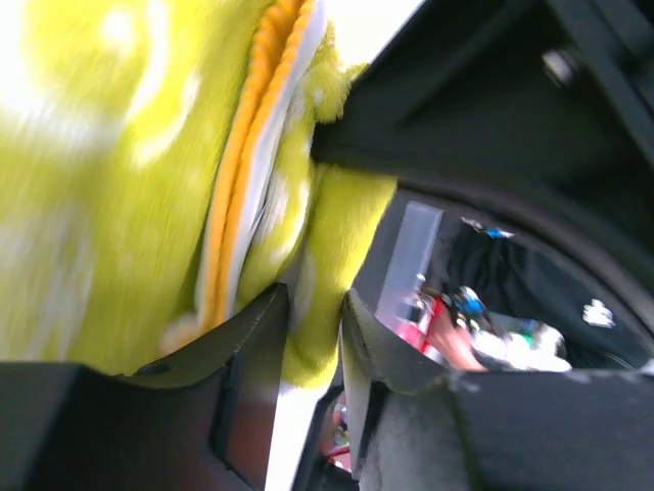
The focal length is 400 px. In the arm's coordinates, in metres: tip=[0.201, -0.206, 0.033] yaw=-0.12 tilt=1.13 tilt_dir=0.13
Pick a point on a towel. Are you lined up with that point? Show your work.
Towel: pixel (103, 153)
Spot straight below the gripper: (250, 274)
Error right in the picture ≈ -0.044 m
Error up in the picture ≈ 0.069 m
Picture right, in the arm's axes = (cos(yaw), sin(yaw)) = (cos(-0.12), sin(-0.12)) = (0.993, -0.120)
Picture up, in the arm's axes = (-sin(yaw), cos(yaw)) = (0.120, 0.993)
Move = error right × picture right + error up × picture up = -0.044 × (0.993, -0.120) + 0.069 × (0.120, 0.993) = (-0.035, 0.074) m
Target = tip + move = (0.201, -0.206) + (-0.035, 0.074) = (0.166, -0.132) m
Length of the move = √((-0.035)² + 0.074²) = 0.082 m
Lined up (within 0.02 m)? 0.082 ≥ 0.02, so no
